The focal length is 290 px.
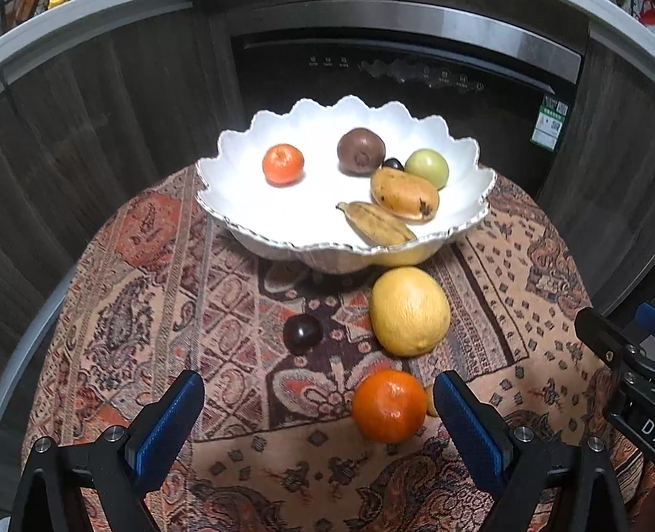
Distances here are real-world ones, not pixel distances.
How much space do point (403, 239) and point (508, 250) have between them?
5.49 inches

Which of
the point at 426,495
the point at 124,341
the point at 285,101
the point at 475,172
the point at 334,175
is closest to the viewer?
the point at 426,495

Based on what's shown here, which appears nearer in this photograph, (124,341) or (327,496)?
(327,496)

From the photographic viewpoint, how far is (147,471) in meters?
0.054

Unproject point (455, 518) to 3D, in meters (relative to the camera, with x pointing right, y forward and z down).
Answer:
(0.083, 0.118, 0.154)

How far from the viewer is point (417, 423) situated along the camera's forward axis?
0.146m

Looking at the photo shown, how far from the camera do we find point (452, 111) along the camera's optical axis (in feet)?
1.276

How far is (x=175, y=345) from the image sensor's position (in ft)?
0.673

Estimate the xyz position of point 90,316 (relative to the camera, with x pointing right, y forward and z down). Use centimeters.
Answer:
(-24.0, 22.2, 4.5)

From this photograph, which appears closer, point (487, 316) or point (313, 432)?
point (313, 432)

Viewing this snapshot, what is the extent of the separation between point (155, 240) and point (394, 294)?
26.4cm

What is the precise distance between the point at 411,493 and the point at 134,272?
1.031ft

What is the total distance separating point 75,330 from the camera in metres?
0.211

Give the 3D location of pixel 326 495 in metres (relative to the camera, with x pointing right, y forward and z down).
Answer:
(0.000, 0.137, 0.137)

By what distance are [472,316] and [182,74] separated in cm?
58.6

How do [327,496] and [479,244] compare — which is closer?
[327,496]

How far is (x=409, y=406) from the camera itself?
147 millimetres

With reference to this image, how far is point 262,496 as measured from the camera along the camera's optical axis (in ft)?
0.443

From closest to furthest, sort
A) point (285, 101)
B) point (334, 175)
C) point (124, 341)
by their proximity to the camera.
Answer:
point (124, 341) < point (334, 175) < point (285, 101)

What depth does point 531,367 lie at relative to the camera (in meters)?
0.181

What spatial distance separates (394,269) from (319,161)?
0.211 metres

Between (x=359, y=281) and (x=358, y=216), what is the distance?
5.6 centimetres

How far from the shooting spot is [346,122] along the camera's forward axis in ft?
1.180
